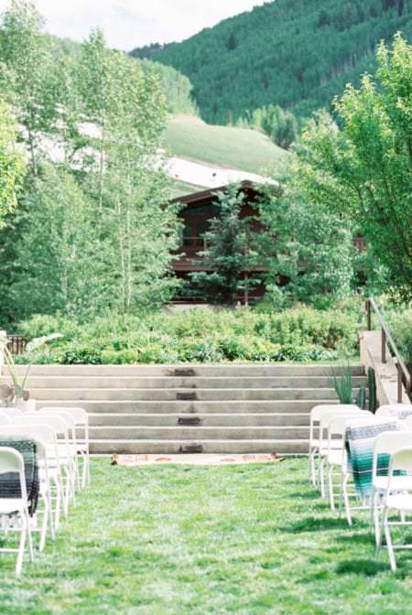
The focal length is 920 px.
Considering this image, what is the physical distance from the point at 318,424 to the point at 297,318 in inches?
247

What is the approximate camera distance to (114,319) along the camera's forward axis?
2302 cm

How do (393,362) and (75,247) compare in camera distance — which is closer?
(393,362)

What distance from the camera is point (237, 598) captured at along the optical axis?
5.06 metres

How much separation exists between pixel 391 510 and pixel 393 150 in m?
7.28

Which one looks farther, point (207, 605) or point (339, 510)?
point (339, 510)

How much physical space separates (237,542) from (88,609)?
6.43 ft

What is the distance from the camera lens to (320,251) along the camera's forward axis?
93.2ft

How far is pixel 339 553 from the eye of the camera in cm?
607

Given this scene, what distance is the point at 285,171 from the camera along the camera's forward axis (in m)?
30.8

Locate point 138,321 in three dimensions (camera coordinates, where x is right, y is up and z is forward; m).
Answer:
(-1.61, -0.34, 22.06)

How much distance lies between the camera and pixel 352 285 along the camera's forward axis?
27828 millimetres

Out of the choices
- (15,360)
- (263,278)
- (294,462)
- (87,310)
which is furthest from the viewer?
(263,278)

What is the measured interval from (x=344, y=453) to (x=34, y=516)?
2.53m

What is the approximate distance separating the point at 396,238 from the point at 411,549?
26.3ft

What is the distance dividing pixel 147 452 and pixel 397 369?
3704mm

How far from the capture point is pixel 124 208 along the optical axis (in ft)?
96.3

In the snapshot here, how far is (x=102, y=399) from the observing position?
14469 millimetres

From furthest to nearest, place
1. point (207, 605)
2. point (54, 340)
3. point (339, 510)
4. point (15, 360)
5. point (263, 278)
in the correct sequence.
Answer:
point (263, 278)
point (54, 340)
point (15, 360)
point (339, 510)
point (207, 605)

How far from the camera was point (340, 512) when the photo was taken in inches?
291

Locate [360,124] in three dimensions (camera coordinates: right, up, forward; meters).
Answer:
(2.31, 2.75, 13.84)

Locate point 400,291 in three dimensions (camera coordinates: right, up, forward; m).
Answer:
(3.15, 0.26, 14.95)
